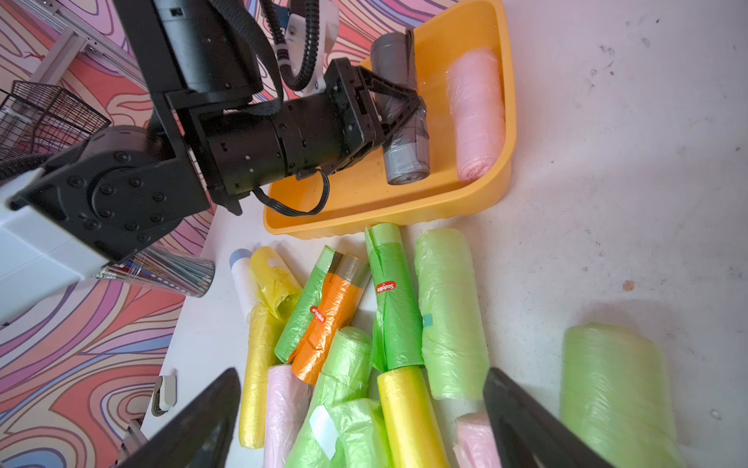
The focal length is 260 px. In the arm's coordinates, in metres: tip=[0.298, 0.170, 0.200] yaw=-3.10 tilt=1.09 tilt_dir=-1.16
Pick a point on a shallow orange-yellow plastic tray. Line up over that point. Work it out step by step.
Shallow orange-yellow plastic tray: pixel (364, 202)
Spot straight below the gripper: (471, 389)
Error right in the picture ~ -0.119 m
Error up in the picture ~ 0.230 m
Picture right, in the arm's axes = (cos(yaw), sin(yaw)) = (cos(-3.10), sin(-3.10)) = (-0.999, -0.042)
Picture up, in the arm's axes = (-sin(yaw), cos(yaw)) = (0.042, -0.999)
Move = error right * picture right + error up * picture up = -0.119 * (-0.999, -0.042) + 0.230 * (0.042, -0.999) = (0.129, -0.225) m
New position = tip + move = (0.298, 0.170) + (0.129, -0.225) = (0.427, -0.055) m
Distance to move = sqrt(0.129**2 + (-0.225)**2) = 0.259 m
Lined up to begin with (within 0.02 m)? 0.259 >= 0.02, so no
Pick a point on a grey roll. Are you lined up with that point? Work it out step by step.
Grey roll: pixel (393, 51)
Spot straight below the gripper: (471, 389)
Error right in the picture ~ -0.002 m
Error up in the picture ~ 0.299 m
Picture right, in the arm's axes = (cos(yaw), sin(yaw)) = (cos(-3.10), sin(-3.10)) = (-0.999, -0.042)
Picture up, in the arm's axes = (-sin(yaw), cos(yaw)) = (0.042, -0.999)
Move = error right * picture right + error up * picture up = -0.002 * (-0.999, -0.042) + 0.299 * (0.042, -0.999) = (0.015, -0.299) m
New position = tip + move = (0.298, 0.170) + (0.015, -0.299) = (0.313, -0.129) m
Distance to move = sqrt(0.015**2 + (-0.299)**2) = 0.299 m
Lined up (within 0.02 m)? 0.299 >= 0.02, so no
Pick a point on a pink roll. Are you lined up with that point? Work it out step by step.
Pink roll: pixel (473, 85)
Spot straight below the gripper: (471, 389)
Error right in the picture ~ 0.062 m
Error up in the picture ~ 0.276 m
Picture right, in the arm's axes = (cos(yaw), sin(yaw)) = (cos(-3.10), sin(-3.10)) = (-0.999, -0.042)
Picture up, in the arm's axes = (-sin(yaw), cos(yaw)) = (0.042, -0.999)
Move = error right * picture right + error up * picture up = 0.062 * (-0.999, -0.042) + 0.276 * (0.042, -0.999) = (-0.050, -0.278) m
New position = tip + move = (0.298, 0.170) + (-0.050, -0.278) = (0.248, -0.108) m
Distance to move = sqrt((-0.050)**2 + (-0.278)**2) = 0.282 m
Lined up (within 0.02 m)? 0.282 >= 0.02, so no
